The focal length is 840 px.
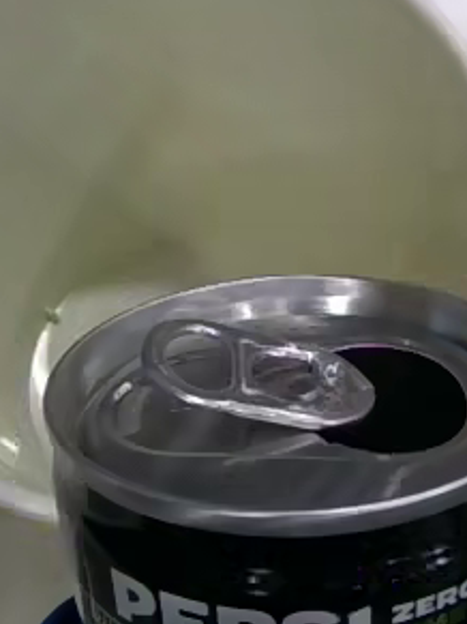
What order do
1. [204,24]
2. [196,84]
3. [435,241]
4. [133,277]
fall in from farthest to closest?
[133,277]
[196,84]
[204,24]
[435,241]

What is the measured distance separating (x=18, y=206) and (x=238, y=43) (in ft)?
0.39

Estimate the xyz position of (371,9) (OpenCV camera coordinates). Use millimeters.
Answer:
(48, -104, 285)

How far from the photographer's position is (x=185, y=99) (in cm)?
35.6

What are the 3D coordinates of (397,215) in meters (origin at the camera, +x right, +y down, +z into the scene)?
(0.065, -0.038, 0.327)

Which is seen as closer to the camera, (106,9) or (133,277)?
(106,9)

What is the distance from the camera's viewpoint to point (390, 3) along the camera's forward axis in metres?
0.28

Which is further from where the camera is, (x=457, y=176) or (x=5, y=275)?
(x=5, y=275)

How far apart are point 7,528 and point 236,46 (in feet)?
0.85

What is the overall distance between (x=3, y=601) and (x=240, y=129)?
25.0 centimetres

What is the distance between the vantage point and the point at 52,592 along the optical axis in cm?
41.7

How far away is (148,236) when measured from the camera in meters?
0.45

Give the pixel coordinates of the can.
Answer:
(309, 567)

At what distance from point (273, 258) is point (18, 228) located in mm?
126

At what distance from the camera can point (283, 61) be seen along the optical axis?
324 millimetres

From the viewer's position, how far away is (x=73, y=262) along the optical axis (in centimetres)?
43.4

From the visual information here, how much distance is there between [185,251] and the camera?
0.46 m

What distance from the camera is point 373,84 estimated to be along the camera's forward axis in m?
0.30
